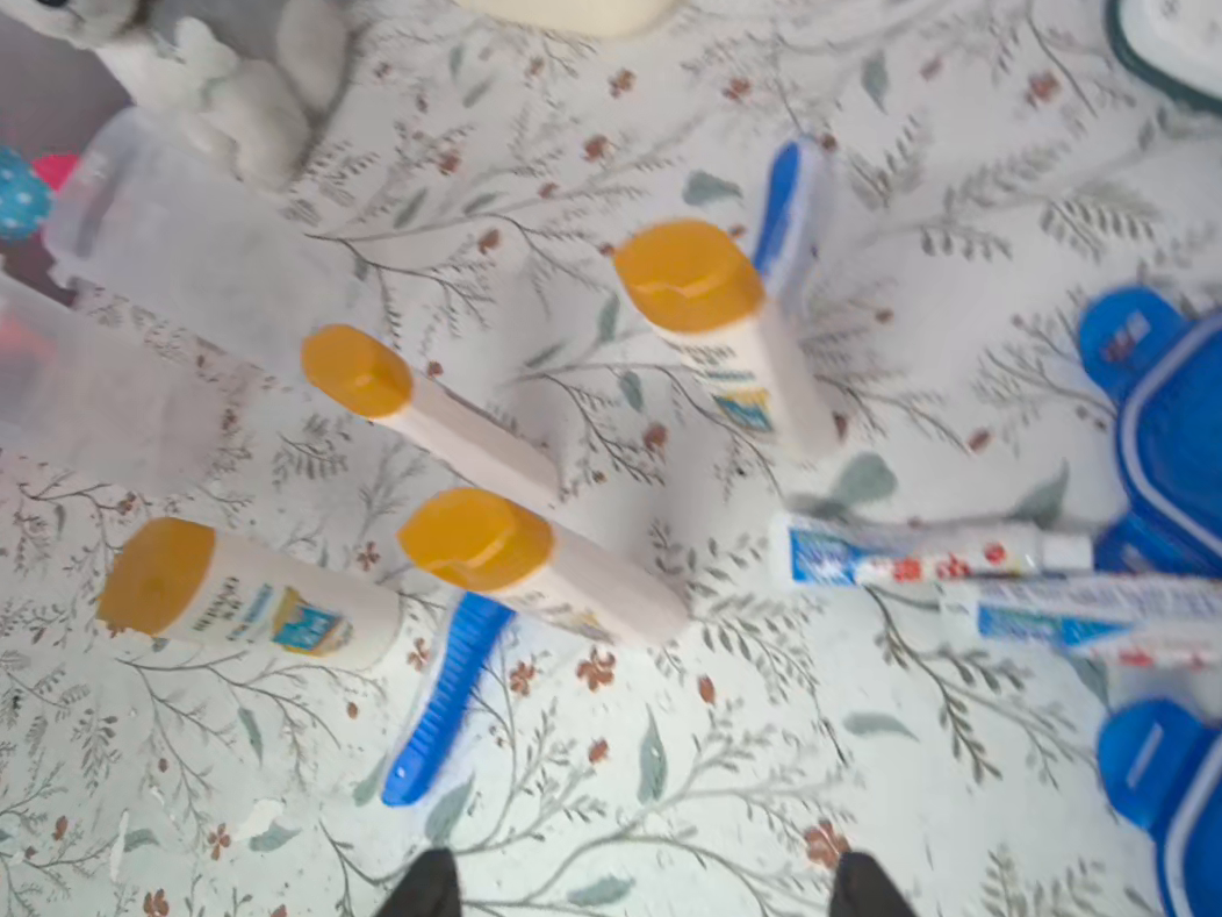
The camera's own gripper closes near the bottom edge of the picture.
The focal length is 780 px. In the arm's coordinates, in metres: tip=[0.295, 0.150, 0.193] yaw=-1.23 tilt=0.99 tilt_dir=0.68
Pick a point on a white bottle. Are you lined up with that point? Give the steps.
White bottle: pixel (471, 536)
Going straight down, the gripper lands at: (915, 878)
Offset right in the image ≈ -0.084 m
Offset up in the image ≈ 0.077 m
Image right, in the arm's axes = (cos(yaw), sin(yaw)) = (cos(-1.23), sin(-1.23)) = (0.334, -0.942)
Image up, in the arm's axes = (-sin(yaw), cos(yaw)) = (0.942, 0.334)
Move = offset right · image right + offset up · image up = -0.084 · (0.334, -0.942) + 0.077 · (0.942, 0.334) = (0.044, 0.105) m
New position = tip + move = (0.295, 0.150) + (0.044, 0.105) = (0.339, 0.255) m
Length of the move = √(0.044² + 0.105²) = 0.114 m
Lined up (within 0.02 m)? 0.114 ≥ 0.02, so no
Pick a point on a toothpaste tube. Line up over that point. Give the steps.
Toothpaste tube: pixel (1167, 623)
Going straight down, the gripper lands at: (915, 878)
Offset right in the image ≈ 0.081 m
Offset up in the image ≈ 0.063 m
Image right, in the arm's axes = (cos(yaw), sin(yaw)) = (cos(-1.23), sin(-1.23)) = (0.334, -0.942)
Image up, in the arm's axes = (-sin(yaw), cos(yaw)) = (0.942, 0.334)
Move = offset right · image right + offset up · image up = 0.081 · (0.334, -0.942) + 0.063 · (0.942, 0.334) = (0.086, -0.055) m
New position = tip + move = (0.295, 0.150) + (0.086, -0.055) = (0.381, 0.095) m
Length of the move = √(0.086² + (-0.055)²) = 0.102 m
Lined up before moving (within 0.02 m)? 0.102 ≥ 0.02, so no
